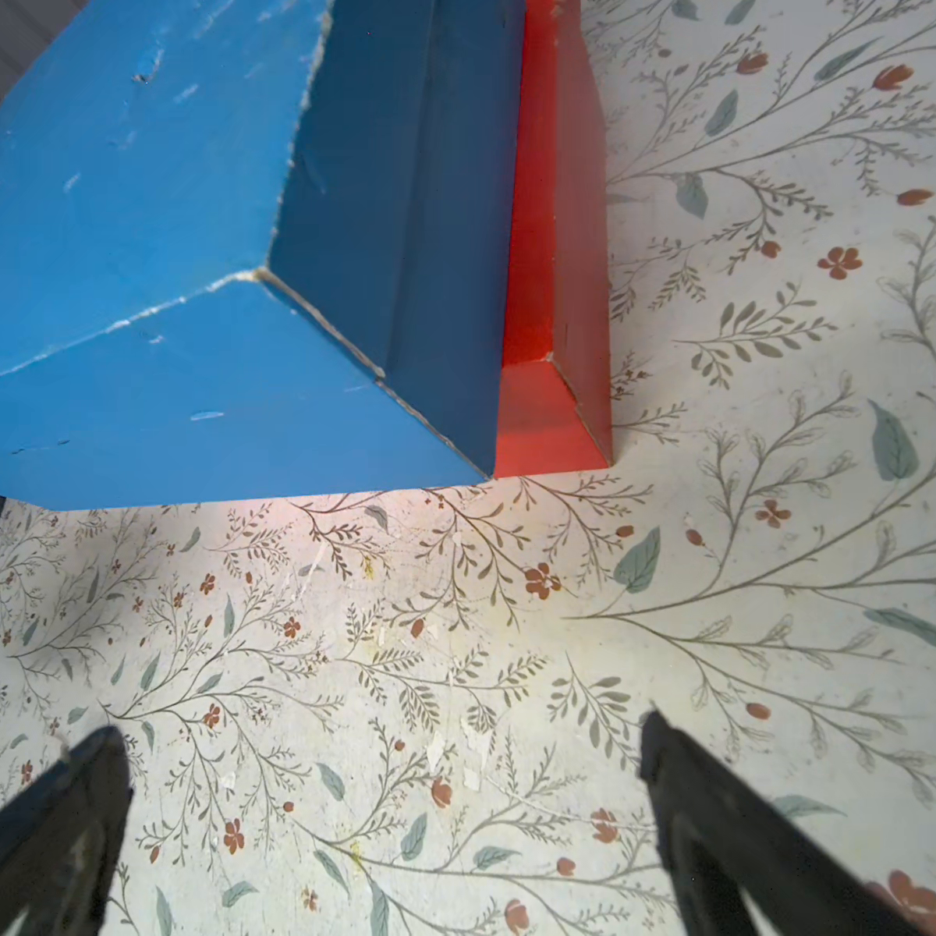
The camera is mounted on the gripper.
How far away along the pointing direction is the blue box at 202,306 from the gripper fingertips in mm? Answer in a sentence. Only counting the approach direction, the blue box at 202,306 is forward of the fingertip plane by 53 mm.
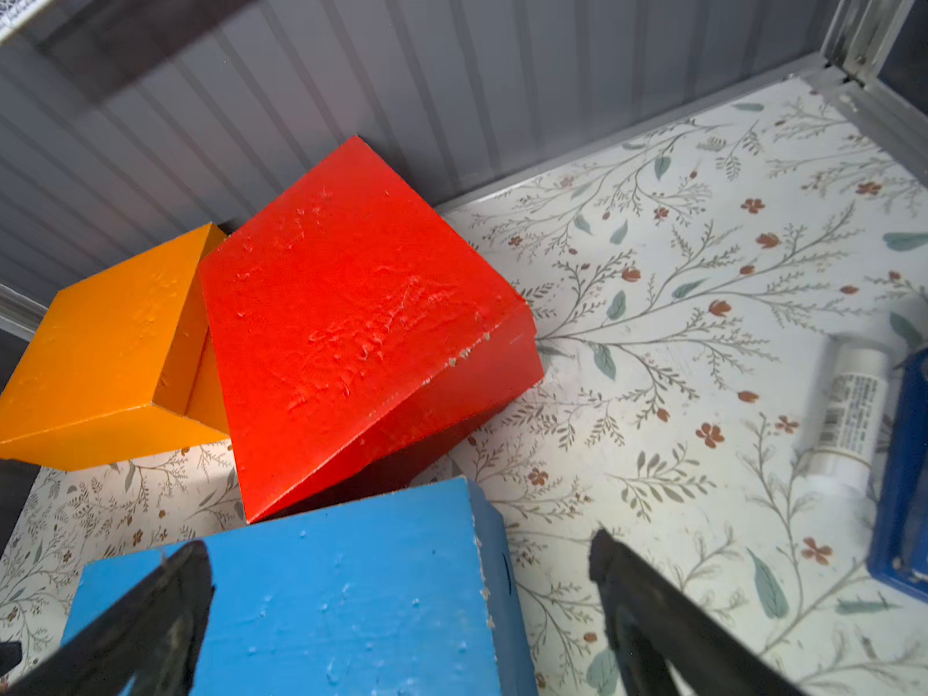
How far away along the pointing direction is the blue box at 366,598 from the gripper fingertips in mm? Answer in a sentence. Only counting the approach direction, the blue box is forward of the fingertip plane by 74 mm.
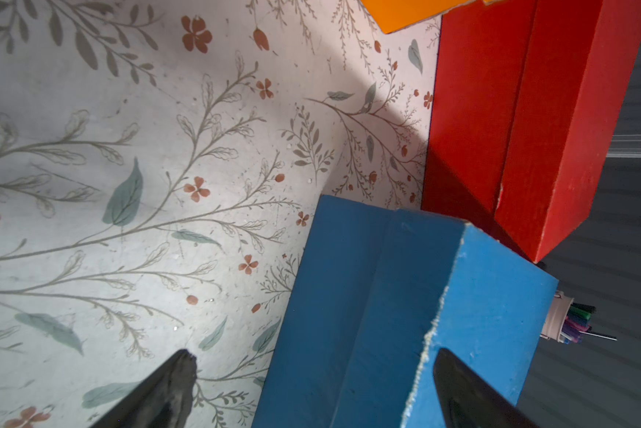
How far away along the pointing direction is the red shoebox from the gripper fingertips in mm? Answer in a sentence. Only counting the approach direction, the red shoebox is forward of the fingertip plane by 168 mm.
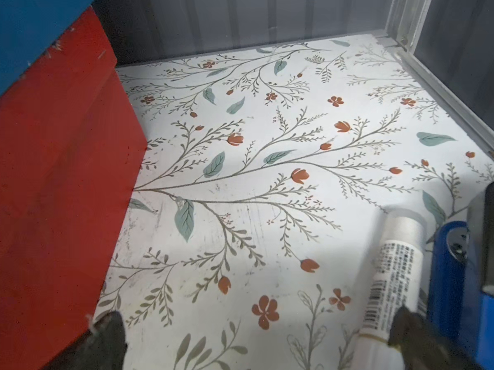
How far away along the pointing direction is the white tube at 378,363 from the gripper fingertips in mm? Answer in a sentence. Only counting the approach direction, the white tube is forward of the fingertip plane by 17 mm.
